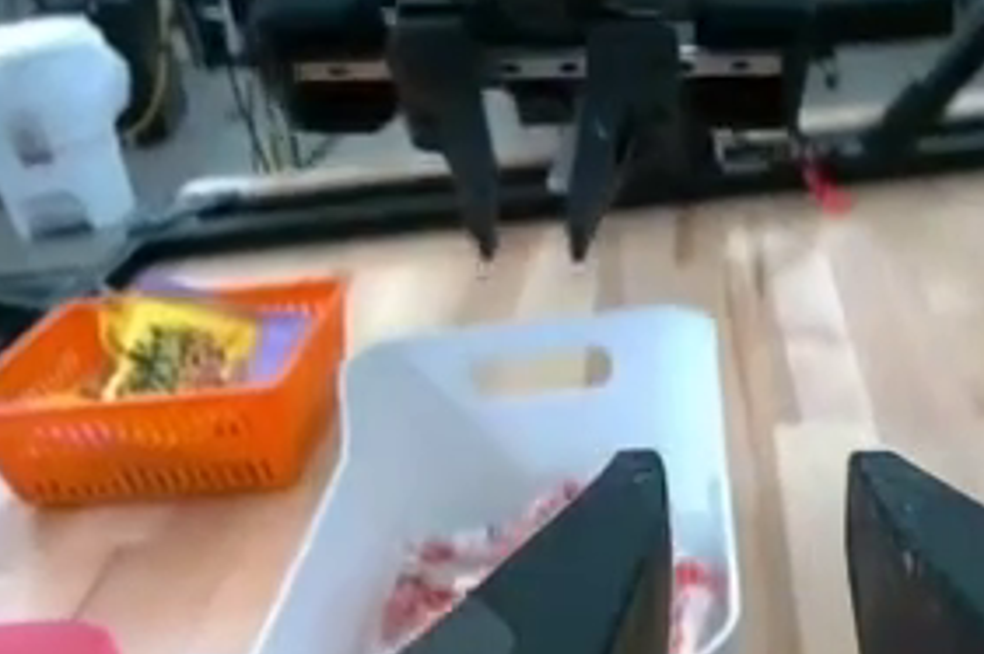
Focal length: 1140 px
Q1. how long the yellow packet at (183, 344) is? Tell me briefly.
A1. Around 6.1 cm, longest side.

